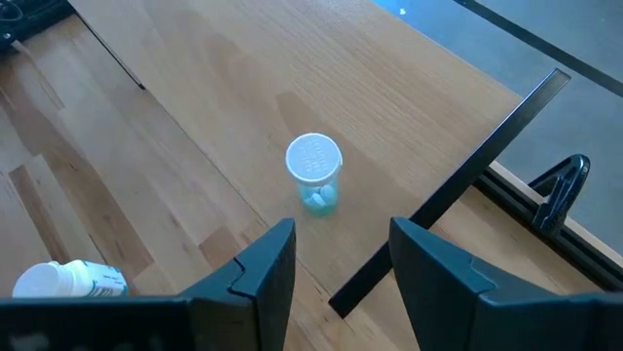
In distance from the camera, the white bottle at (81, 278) compared with the white cap at (312, 154) is farther.
Vertical direction of the white bottle from the white cap at (312, 154) in the frame: down
For the white cap at (312, 154) to get to the white bottle, it must be dragged across the image to the left.
